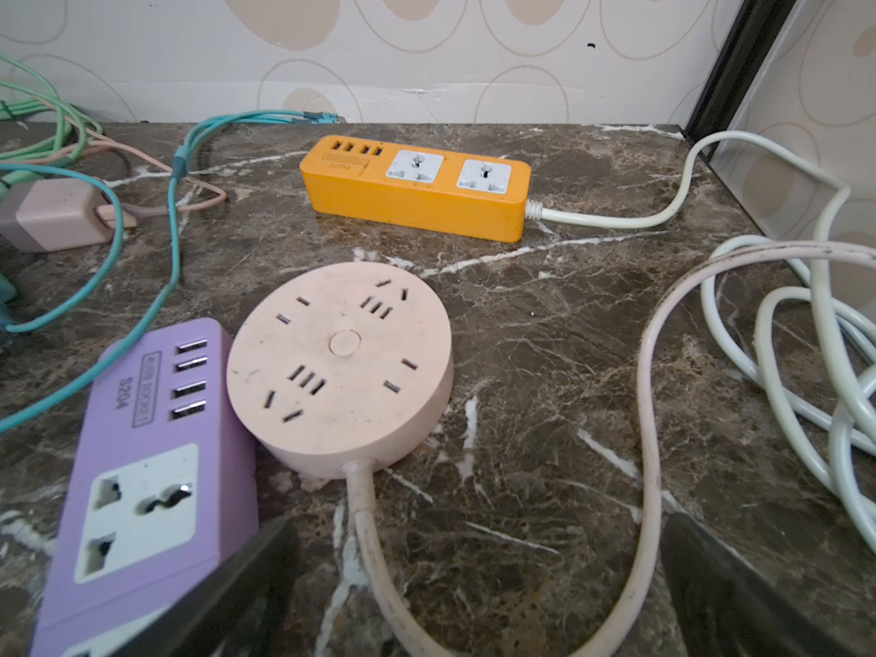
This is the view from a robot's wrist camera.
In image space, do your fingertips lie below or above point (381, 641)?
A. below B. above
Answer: B
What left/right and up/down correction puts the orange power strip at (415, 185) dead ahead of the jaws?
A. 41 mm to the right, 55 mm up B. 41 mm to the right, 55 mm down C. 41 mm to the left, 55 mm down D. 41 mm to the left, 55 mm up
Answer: D
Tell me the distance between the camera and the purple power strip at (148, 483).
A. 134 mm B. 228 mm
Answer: A
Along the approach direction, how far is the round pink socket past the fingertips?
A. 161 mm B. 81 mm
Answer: B
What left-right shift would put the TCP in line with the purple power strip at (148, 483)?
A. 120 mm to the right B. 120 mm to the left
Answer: B
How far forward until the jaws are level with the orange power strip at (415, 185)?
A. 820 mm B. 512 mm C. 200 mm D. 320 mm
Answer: C
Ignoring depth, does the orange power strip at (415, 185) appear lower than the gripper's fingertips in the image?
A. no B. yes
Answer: A
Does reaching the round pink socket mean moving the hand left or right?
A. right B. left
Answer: B
